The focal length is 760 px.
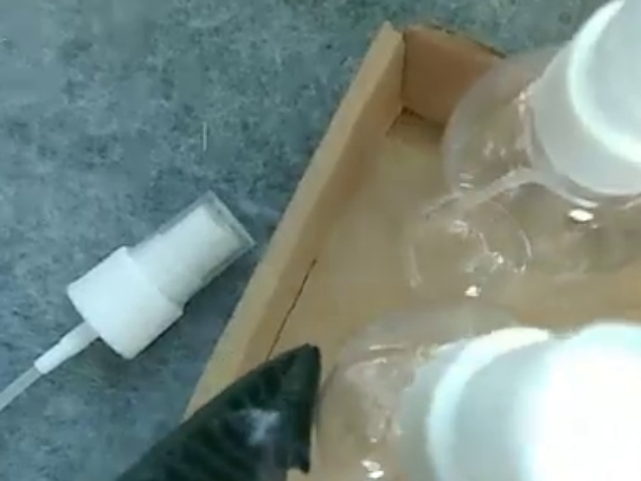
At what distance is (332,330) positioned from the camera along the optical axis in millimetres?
198

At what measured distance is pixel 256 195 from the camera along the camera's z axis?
207mm

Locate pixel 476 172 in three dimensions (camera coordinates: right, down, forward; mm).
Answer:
(26, -11, 125)

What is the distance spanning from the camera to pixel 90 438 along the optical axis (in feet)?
0.64

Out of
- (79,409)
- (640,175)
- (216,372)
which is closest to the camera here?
(640,175)

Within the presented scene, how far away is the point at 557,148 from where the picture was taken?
0.10m

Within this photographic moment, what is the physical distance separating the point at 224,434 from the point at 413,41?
108mm

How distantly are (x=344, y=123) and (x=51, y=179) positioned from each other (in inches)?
3.35

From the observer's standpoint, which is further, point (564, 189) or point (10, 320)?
point (10, 320)

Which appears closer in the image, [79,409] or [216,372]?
[216,372]

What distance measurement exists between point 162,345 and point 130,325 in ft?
0.06

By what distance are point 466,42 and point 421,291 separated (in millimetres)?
66

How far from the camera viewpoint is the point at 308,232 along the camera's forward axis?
17.3 centimetres

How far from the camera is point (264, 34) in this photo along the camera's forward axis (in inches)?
8.55

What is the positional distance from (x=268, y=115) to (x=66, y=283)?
2.69 inches

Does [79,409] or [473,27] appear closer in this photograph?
[79,409]

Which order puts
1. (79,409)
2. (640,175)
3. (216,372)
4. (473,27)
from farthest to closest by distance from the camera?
(473,27) > (79,409) > (216,372) > (640,175)

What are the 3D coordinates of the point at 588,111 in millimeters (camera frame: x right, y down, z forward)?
(32, -16, 88)

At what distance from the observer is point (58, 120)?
0.21 metres

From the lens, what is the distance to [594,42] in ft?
0.28

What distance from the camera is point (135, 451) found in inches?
7.60

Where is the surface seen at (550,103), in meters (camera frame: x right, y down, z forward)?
(0.030, -0.018, 0.097)

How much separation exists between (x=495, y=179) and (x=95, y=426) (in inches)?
4.87
